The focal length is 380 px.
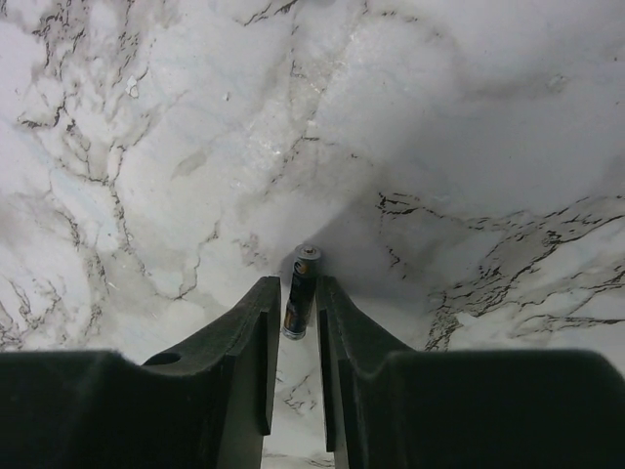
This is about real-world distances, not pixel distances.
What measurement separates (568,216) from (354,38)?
0.082 metres

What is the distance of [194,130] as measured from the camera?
138 mm

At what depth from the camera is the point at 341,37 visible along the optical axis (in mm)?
110

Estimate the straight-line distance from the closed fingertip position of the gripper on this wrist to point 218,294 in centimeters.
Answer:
4.5

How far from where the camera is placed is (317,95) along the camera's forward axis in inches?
4.69

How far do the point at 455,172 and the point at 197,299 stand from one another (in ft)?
0.410

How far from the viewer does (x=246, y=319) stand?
98mm

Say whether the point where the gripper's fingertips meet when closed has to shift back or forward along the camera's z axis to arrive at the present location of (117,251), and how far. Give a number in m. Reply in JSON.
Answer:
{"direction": "forward", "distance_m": 0.031}

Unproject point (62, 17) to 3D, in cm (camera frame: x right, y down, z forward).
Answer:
(-8.8, -7.7, 13.3)

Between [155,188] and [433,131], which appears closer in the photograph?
[433,131]

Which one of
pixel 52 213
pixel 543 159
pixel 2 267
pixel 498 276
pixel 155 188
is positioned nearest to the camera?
pixel 543 159

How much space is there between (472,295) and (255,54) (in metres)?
0.109

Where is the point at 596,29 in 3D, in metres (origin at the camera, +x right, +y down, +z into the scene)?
(0.068, -0.050, 0.092)

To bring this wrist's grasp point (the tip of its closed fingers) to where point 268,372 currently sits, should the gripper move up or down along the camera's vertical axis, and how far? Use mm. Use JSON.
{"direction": "down", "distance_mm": 21}

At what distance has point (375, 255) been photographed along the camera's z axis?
140 mm

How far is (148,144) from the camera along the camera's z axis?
146 mm

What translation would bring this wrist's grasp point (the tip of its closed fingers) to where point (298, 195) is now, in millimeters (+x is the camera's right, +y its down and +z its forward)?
(0, -34, -11)

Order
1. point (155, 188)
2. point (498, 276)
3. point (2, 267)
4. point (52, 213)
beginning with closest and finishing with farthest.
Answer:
1. point (498, 276)
2. point (155, 188)
3. point (52, 213)
4. point (2, 267)

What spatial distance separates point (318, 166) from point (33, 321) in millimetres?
214

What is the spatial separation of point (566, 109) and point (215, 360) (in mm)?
108

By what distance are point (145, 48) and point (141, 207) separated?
0.209 feet

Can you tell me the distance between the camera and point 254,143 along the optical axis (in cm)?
13.3

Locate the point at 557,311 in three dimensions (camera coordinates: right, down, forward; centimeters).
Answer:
(8.2, 2.5, 12.9)

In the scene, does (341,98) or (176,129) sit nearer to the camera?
(341,98)

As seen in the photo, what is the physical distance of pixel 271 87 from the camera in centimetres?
12.2

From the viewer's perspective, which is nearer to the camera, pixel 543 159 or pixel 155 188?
pixel 543 159

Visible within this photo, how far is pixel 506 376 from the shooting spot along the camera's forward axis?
0.106 ft
